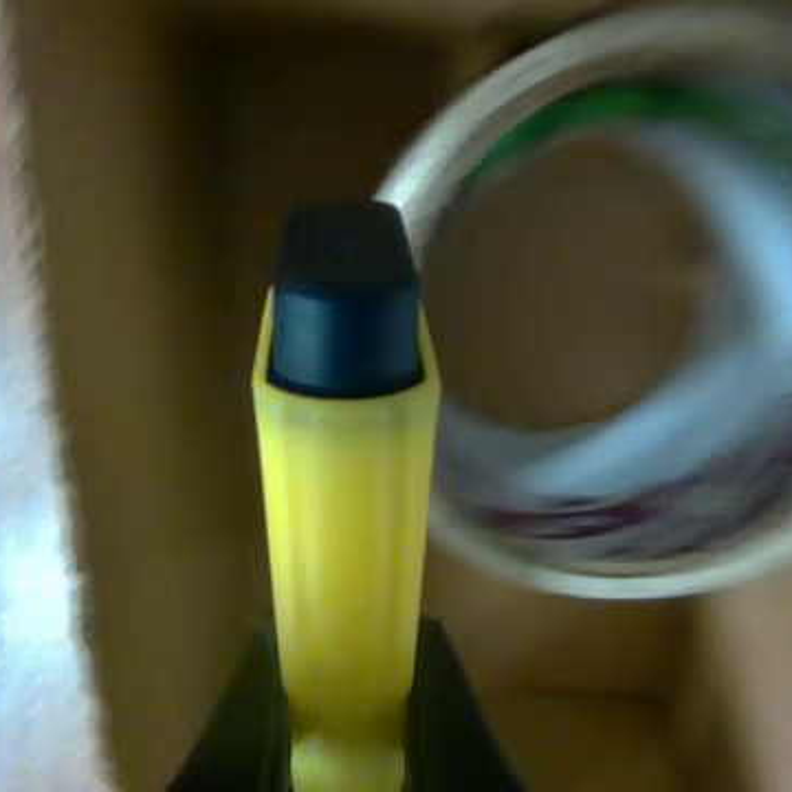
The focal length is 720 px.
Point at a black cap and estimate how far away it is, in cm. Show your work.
Location: (346, 350)
Edges: (273, 299), (419, 299)
Size in pixels = 419 - 273 = 146 px
Actual size ≈ 1.2 cm
Distance = focal length × actual size / size in pixels = 720 × 1.2 / 146 = 5.9 cm
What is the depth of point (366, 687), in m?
0.070
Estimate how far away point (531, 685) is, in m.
0.222
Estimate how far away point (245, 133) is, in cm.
16.8
